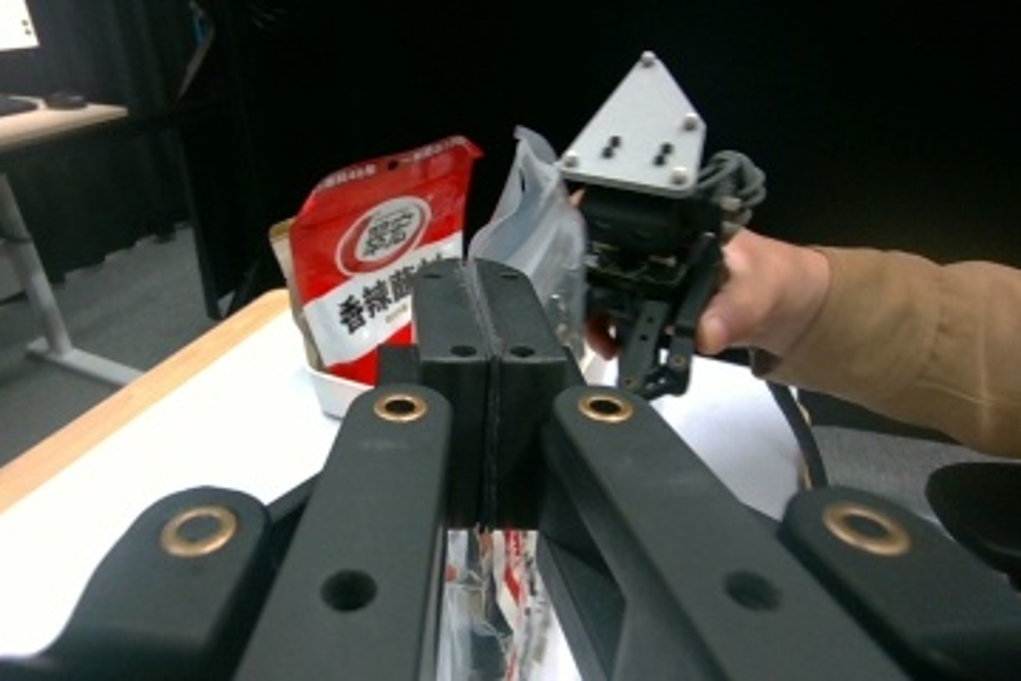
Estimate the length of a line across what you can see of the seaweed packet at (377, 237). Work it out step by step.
True size ≈ 16.9 cm
Opposite edges: (316, 341), (434, 144)
Size in the image = √((434 − 316)² + (341 − 144)²) = 230 px
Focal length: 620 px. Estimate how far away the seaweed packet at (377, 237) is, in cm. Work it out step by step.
Distance from the camera = focal length × true size / size in the image = 620 × 16.9 / 230 = 45.6 cm
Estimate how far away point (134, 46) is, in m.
2.37
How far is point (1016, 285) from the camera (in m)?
0.33
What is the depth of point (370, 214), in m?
0.44
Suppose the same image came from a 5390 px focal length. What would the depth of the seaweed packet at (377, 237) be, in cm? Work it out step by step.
Distance from the camera = focal length × true size / size in the image = 5390 × 16.9 / 230 = 396.0 cm
